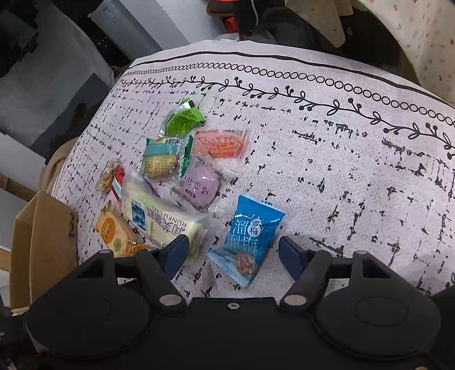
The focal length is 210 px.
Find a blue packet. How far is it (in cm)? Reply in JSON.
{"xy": [248, 236], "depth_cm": 15.2}
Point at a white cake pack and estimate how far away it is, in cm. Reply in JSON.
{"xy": [162, 216], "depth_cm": 18.0}
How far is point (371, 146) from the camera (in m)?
0.155
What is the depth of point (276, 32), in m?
0.571
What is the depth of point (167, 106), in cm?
29.0
